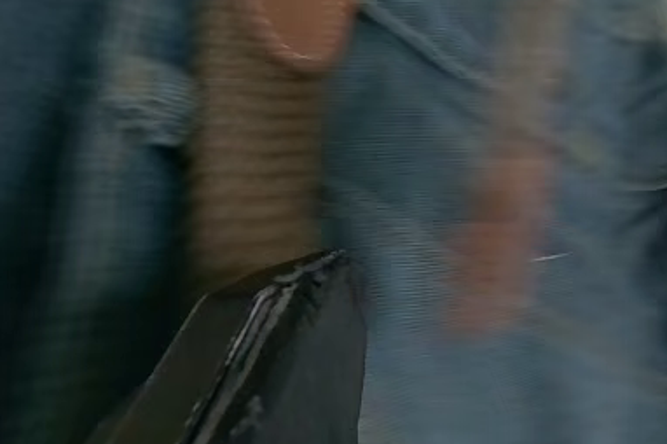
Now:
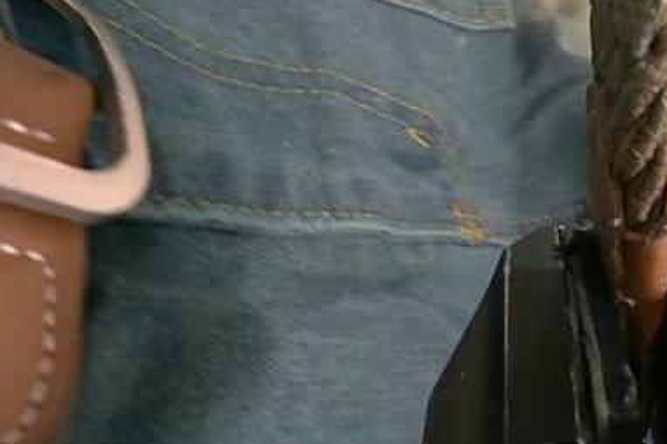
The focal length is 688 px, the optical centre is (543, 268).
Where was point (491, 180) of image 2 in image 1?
[604, 136]
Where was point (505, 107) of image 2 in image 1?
[626, 94]
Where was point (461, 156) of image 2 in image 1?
[584, 110]
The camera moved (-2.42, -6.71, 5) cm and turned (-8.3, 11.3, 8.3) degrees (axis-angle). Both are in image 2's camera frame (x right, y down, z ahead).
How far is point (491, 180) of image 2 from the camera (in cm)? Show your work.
Same point in image 1: (604, 136)
Lens distortion: small
Without the rotation = (604, 136) rotated by (8.3, -11.3, -8.3) degrees = (440, 30)
Disparity in y = 30 - 180 = -150 px
Pixels from centre = 30 - 268 = -238 px
Depth = (focal length * move down - pixels from centre * move ahead) / disparity = (688 * (-6.71) - (-238) * 5) / (-150) = (-4616.48 - (-1190)) / (-150) = -3426.48 / (-150) = 22.8 cm
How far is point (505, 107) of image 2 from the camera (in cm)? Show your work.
Same point in image 1: (626, 94)
Lens distortion: small
Without the rotation = (626, 94) rotated by (8.3, -11.3, -8.3) degrees = (456, -17)
Disparity in y = -17 - 107 = -124 px
Pixels from centre = -17 - 268 = -285 px
Depth = (focal length * move down - pixels from centre * move ahead) / disparity = (688 * (-6.71) - (-285) * 5) / (-124) = (-4616.48 - (-1425)) / (-124) = -3191.48 / (-124) = 25.7 cm
